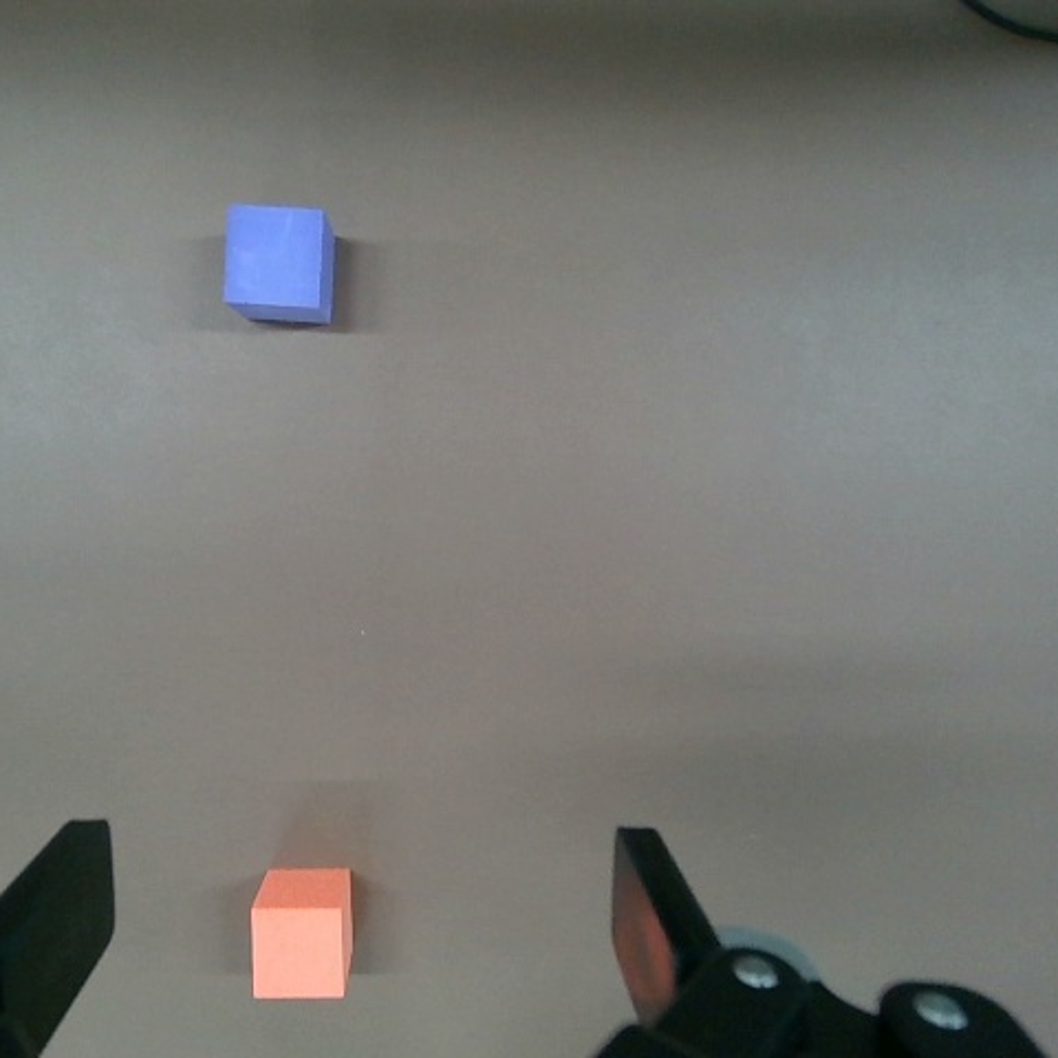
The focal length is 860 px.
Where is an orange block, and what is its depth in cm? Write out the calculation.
Position in the image: (303, 933)
Edges: (250, 933), (353, 933)
Size in pixels = 353 - 250 = 103 px
True size ≈ 6.9 cm
Depth = focal length * true size / size in pixels = 860 * 6.9 / 103 = 57.6 cm
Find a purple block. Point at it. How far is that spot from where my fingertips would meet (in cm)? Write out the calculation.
Where the fingertips would meet: at (370, 843), depth ≈ 16.4 cm
Purple block: at (278, 263), depth ≈ 52.9 cm
Forward = object depth - fingertip depth = 52.9 - 16.4 = 36.5 cm
Right of the fingertips ≈ -8.1 cm
Down from the fingertips ≈ -22.7 cm
Straight-line distance = sqrt(forward^2 + right^2 + down^2) = sqrt(36.5^2 + (-8.1)^2 + (-22.7)^2) = 43.7 cm
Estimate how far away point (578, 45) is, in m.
0.57
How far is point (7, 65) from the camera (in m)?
0.57
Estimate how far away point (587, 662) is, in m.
0.61
